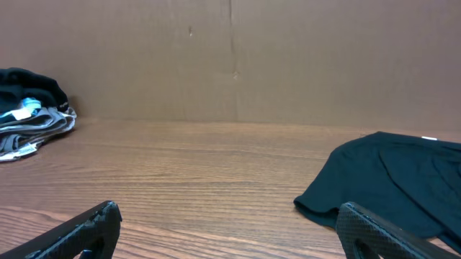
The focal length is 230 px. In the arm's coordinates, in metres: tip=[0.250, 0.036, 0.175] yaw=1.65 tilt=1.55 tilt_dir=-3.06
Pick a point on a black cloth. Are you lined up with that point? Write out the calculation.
Black cloth: pixel (391, 172)
Spot straight below the gripper: below the picture
Offset right in the picture ~ 0.270 m
Offset up in the picture ~ 0.256 m
Picture right, in the arm's axes = (cos(yaw), sin(yaw)) = (cos(1.65), sin(1.65)) = (-0.079, 0.997)
Picture up, in the arm's axes = (-sin(yaw), cos(yaw)) = (-0.997, -0.079)
Move = offset right * picture right + offset up * picture up = 0.270 * (-0.079, 0.997) + 0.256 * (-0.997, -0.079) = (-0.277, 0.249) m
New position = tip + move = (0.250, 0.036) + (-0.277, 0.249) = (-0.027, 0.285) m
Distance to move = sqrt((-0.277)**2 + 0.249**2) = 0.372 m
Lined up (within 0.02 m)? 0.372 >= 0.02, so no
